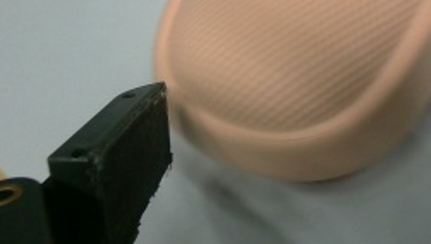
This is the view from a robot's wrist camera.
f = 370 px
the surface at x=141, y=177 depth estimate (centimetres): 8.0
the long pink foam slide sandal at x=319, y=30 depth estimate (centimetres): 8.2
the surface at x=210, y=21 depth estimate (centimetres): 9.6
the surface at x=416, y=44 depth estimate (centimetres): 7.6
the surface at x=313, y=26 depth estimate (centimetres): 8.3
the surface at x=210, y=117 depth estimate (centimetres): 9.1
